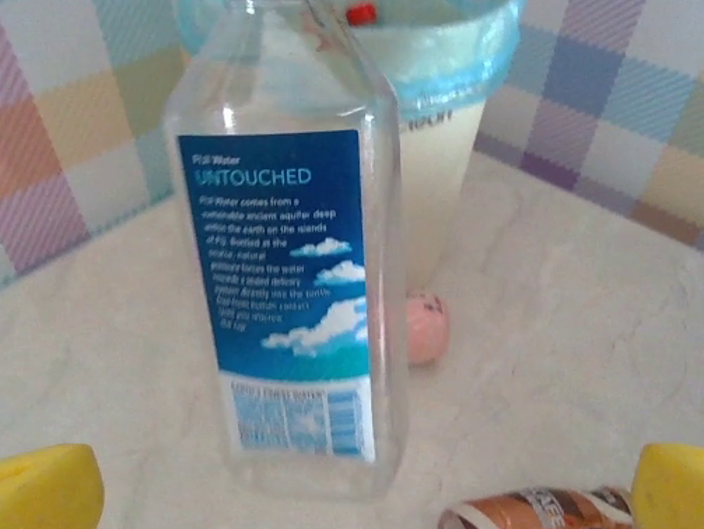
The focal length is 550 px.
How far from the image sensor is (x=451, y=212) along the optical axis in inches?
21.08

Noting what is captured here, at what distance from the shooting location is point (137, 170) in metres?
0.673

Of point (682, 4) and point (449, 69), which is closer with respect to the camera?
point (449, 69)

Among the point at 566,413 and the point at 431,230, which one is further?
the point at 431,230

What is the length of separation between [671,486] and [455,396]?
0.429 m

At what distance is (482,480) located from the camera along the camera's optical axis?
444 millimetres

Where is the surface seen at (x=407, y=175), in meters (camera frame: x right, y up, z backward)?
(0.046, 0.073, -0.449)

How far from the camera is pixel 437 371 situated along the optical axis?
1.705 ft

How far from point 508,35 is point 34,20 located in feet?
1.399

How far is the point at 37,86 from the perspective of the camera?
0.537 meters

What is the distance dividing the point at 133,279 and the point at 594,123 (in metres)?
0.615

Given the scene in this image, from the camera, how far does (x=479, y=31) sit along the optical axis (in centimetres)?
36.5

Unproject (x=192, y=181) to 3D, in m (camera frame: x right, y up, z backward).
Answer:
(-0.037, 0.019, -0.129)

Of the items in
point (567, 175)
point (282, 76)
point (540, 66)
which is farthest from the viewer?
point (567, 175)

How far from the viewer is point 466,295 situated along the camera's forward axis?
1.932 feet

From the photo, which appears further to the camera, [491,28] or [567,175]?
[567,175]

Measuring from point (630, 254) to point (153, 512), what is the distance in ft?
1.874

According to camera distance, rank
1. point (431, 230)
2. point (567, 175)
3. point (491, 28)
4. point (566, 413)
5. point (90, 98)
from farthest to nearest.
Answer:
point (567, 175)
point (90, 98)
point (431, 230)
point (566, 413)
point (491, 28)

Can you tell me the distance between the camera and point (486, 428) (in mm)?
477

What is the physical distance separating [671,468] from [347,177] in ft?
0.272

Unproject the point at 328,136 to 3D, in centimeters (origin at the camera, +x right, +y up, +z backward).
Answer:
(-0.5, 2.8, -12.1)

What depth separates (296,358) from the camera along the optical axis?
0.145 m
